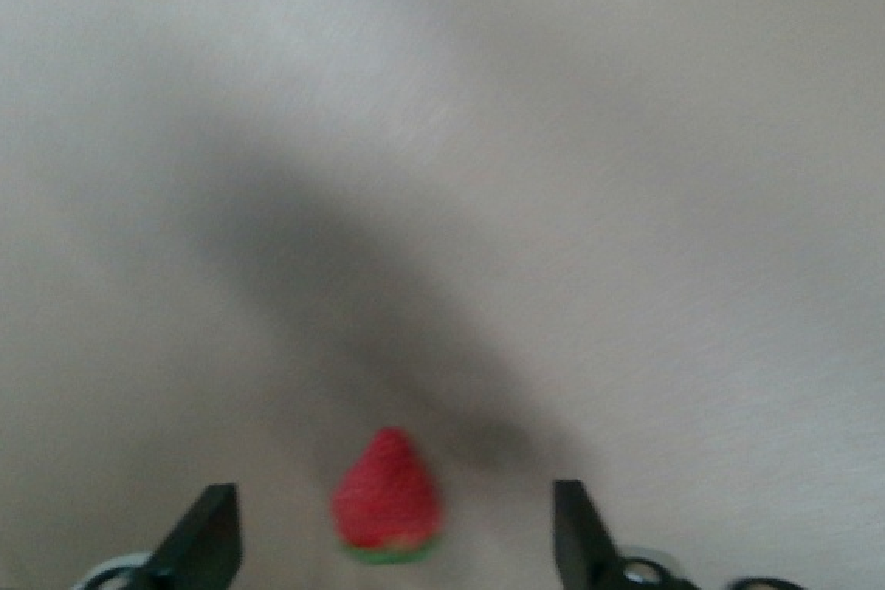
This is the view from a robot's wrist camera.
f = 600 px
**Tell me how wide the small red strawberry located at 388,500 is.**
3.6 cm

